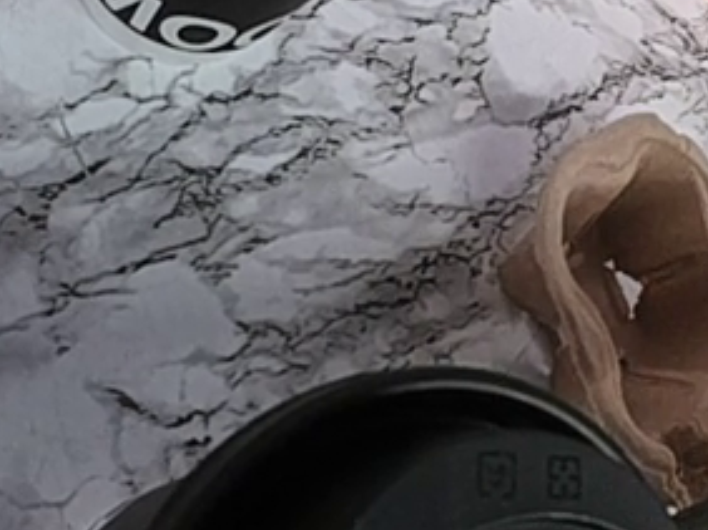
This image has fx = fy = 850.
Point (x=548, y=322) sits 265 mm from the camera.
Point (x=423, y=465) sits 88 mm from the camera.
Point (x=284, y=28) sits 256 mm from the camera.
